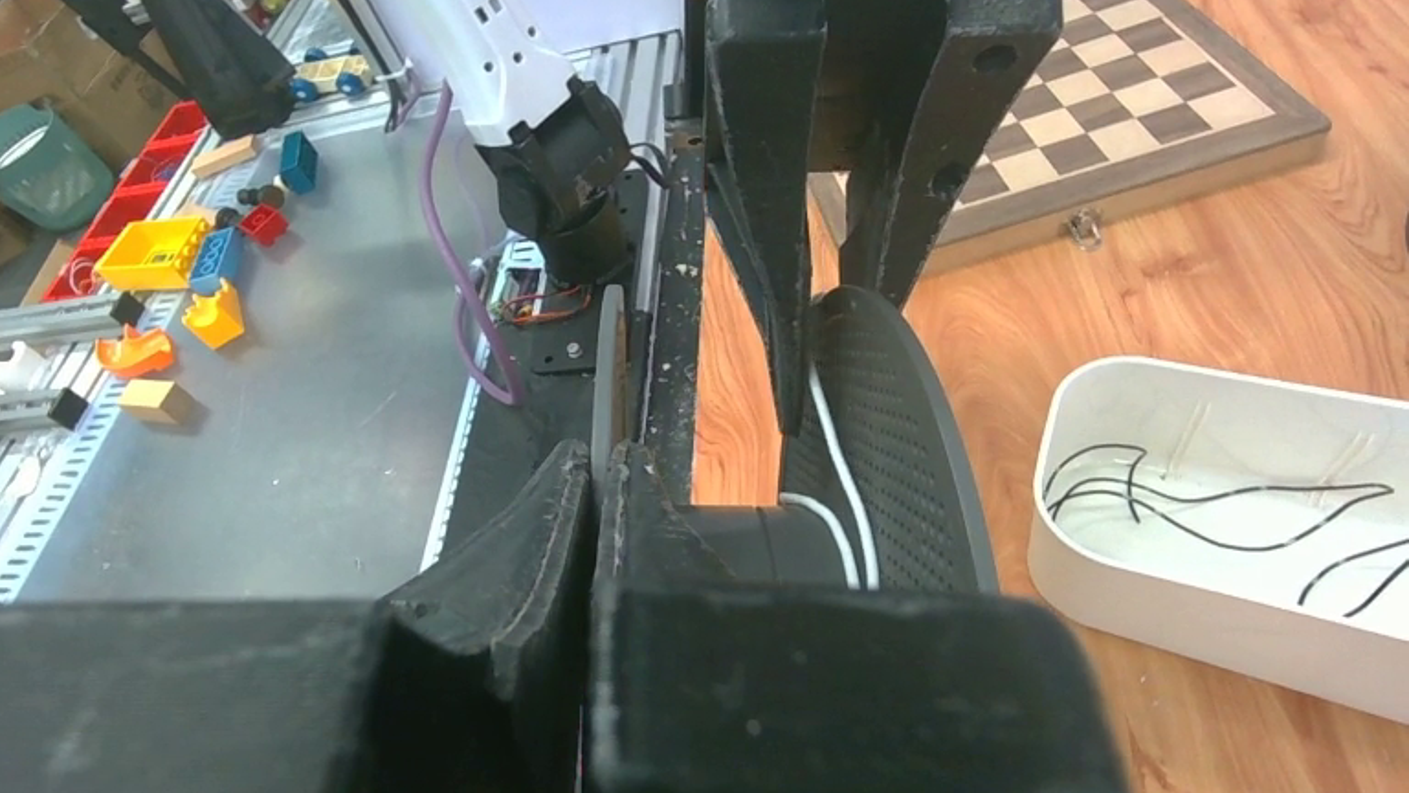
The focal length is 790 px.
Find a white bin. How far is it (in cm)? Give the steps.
Pixel: (1228, 428)
Edges: (1211, 661), (1259, 378)
Apparent span = √((1259 - 1211)² + (661 - 378)²) = 287 px
Actual span ≈ 12.0 cm
Distance = focal length · actual span / apparent span = 790 · 12.0 / 287 = 33.0 cm
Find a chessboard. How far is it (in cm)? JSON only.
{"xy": [1153, 120], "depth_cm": 49.5}
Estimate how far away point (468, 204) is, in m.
0.696
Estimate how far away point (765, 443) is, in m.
0.469
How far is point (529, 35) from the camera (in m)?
0.447
